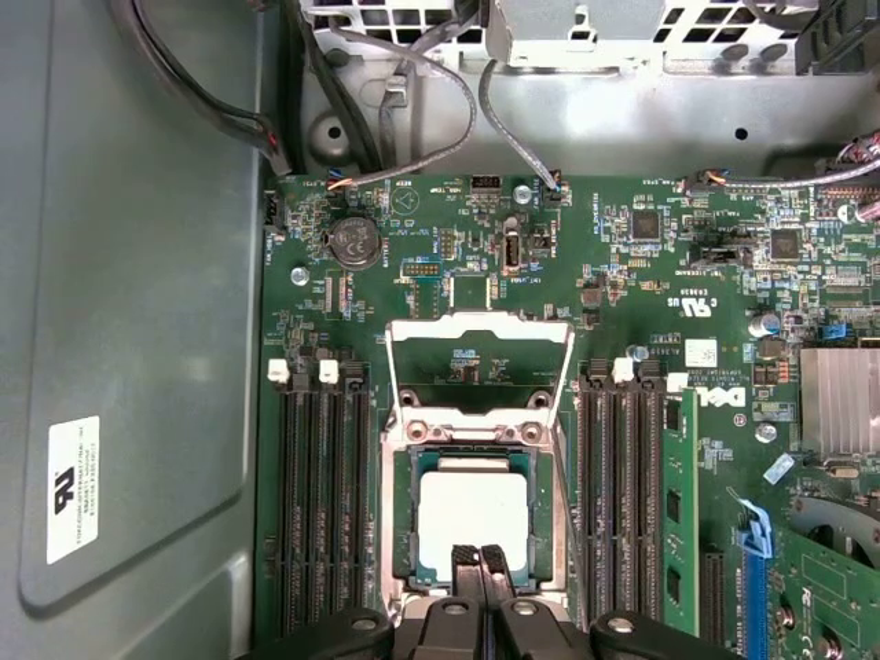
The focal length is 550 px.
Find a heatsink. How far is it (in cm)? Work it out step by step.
Pixel: (838, 399)
Edges: (840, 348), (840, 454)
Apparent size = 454 - 348 = 106 px
Actual size ~ 4.2 cm
Distance = focal length * actual size / apparent size = 550 * 4.2 / 106 = 21.8 cm
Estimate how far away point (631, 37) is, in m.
0.150
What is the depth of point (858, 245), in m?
0.225
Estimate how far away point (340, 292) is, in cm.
23.2
